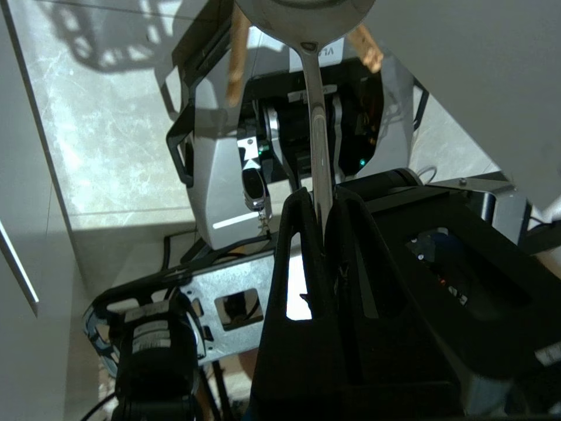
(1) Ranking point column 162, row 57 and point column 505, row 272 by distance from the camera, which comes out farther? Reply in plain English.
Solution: Of point column 162, row 57 and point column 505, row 272, the one sitting further away is point column 162, row 57.
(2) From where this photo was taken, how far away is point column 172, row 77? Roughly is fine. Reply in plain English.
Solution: Relative to the camera, point column 172, row 77 sits at a depth of 36 inches.
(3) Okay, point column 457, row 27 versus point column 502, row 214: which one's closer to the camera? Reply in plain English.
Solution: Weighing point column 457, row 27 against point column 502, row 214 for camera distance, the nearer is point column 457, row 27.
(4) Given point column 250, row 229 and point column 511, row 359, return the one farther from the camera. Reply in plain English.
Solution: Given point column 250, row 229 and point column 511, row 359, the farther one from the lens is point column 250, row 229.
